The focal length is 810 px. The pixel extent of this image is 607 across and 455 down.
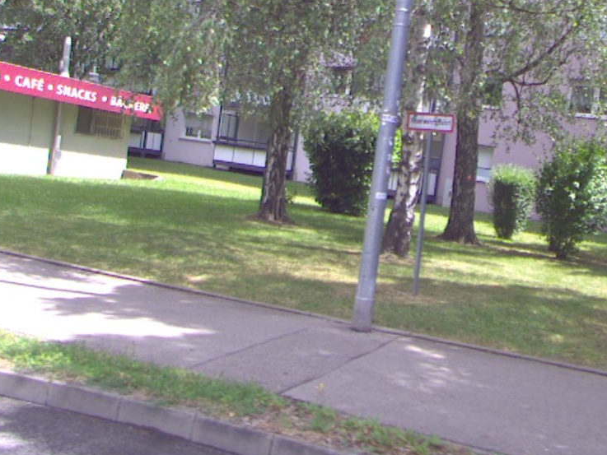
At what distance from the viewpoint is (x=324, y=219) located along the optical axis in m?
19.9

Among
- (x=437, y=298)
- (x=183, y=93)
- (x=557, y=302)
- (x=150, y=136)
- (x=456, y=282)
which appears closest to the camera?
(x=183, y=93)

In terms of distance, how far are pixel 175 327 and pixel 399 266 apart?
5948 millimetres

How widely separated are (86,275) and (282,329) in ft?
9.14

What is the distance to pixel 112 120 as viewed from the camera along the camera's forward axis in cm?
2923

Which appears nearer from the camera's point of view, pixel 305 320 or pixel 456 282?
pixel 305 320

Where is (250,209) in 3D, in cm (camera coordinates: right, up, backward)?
(-127, 44, -2005)

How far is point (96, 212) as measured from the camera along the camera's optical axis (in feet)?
49.2

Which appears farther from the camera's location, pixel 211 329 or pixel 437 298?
pixel 437 298

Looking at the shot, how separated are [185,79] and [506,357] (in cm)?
419

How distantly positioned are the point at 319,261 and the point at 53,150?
57.8 feet

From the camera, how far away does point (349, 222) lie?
66.0 feet

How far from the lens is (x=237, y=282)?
9.23 meters

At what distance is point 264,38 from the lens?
1012 centimetres

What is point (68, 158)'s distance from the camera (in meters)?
27.6

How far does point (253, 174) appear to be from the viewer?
38544 mm

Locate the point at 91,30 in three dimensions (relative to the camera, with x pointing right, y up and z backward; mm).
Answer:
(-8768, 7886, -34174)

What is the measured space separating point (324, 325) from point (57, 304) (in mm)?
2370

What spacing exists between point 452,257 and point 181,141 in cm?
2938

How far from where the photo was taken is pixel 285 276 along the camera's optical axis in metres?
9.91

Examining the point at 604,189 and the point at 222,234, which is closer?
the point at 222,234

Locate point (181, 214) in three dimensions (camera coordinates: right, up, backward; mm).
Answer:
(-2435, 265, -16568)

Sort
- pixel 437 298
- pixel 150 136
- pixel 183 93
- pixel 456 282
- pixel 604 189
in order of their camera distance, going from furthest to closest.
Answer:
pixel 150 136 → pixel 604 189 → pixel 456 282 → pixel 437 298 → pixel 183 93
